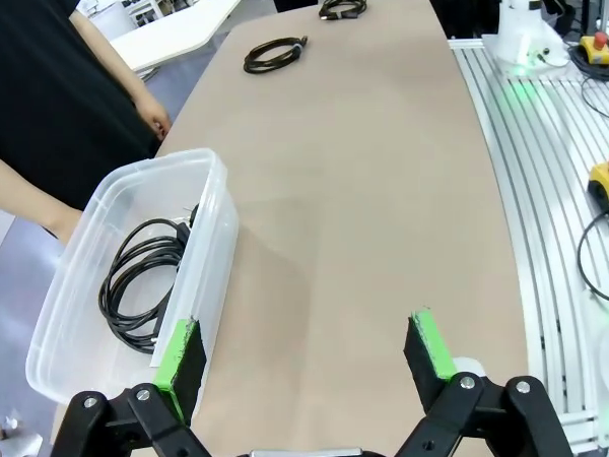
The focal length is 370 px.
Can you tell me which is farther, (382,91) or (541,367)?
(382,91)

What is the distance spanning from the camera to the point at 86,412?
79 millimetres

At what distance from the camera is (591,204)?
0.53 m

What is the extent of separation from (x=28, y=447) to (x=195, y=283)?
78.65 inches

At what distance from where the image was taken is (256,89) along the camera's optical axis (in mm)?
726

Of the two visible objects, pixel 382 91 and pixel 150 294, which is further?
pixel 382 91

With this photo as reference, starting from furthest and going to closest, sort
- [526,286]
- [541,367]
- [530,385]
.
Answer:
[526,286]
[541,367]
[530,385]

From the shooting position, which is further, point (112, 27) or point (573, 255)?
point (112, 27)

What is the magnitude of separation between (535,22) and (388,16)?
385 millimetres

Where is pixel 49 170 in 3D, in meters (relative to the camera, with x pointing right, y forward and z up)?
(-0.515, 0.612, 0.119)

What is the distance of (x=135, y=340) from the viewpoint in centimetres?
40.2

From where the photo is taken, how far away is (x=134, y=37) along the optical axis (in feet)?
4.57

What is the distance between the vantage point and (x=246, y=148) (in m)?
0.61

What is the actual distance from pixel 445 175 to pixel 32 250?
281.7 cm

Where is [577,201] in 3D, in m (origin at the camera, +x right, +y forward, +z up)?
(0.493, 0.537, 0.050)

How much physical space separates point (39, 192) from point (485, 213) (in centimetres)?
75.7

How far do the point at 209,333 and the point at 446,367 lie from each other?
342 mm

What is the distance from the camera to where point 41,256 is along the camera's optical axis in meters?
2.12

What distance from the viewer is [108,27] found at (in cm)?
296.0

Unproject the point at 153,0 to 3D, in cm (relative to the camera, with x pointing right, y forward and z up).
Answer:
(-154.4, 304.3, 233.8)

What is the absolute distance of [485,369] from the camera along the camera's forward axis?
313 millimetres

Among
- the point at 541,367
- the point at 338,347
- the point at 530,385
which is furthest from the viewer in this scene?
the point at 541,367

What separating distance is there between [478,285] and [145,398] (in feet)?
1.20
